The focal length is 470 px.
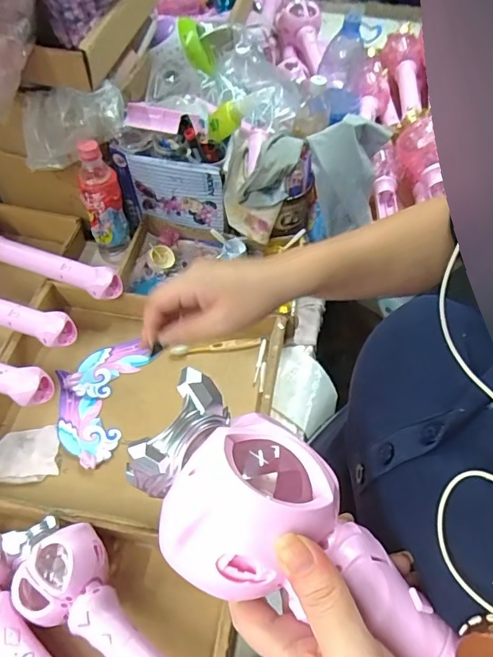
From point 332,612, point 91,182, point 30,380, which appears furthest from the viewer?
point 91,182

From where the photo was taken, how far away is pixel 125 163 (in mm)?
773

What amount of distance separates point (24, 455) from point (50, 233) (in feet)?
1.39

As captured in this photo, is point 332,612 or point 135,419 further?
point 135,419

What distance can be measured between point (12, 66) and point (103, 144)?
0.512 ft

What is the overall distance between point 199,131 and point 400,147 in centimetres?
42.2

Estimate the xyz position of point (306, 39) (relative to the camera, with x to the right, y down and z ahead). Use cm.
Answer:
(15.2, -72.6, 127.4)

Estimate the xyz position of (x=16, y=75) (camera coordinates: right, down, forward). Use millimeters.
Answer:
(-295, -319, 628)

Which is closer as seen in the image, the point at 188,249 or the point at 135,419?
the point at 135,419

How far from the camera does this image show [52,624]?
451 mm

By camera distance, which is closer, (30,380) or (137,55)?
(30,380)

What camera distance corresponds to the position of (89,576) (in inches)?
18.06

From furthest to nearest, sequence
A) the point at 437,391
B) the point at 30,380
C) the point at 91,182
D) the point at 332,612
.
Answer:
1. the point at 91,182
2. the point at 30,380
3. the point at 437,391
4. the point at 332,612

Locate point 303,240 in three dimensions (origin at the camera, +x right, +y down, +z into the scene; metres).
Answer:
(0.101, -0.151, 0.856)

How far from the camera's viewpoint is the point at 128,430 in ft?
2.10

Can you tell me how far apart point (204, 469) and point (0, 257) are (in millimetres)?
692

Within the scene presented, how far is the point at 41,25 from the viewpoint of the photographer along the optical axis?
0.69 metres

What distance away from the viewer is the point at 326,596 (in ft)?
0.60

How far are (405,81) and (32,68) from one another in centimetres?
86.8

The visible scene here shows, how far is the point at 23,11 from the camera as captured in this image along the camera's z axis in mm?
609

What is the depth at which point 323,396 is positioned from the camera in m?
0.70

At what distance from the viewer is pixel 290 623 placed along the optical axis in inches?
8.32

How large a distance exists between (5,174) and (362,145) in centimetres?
58.4
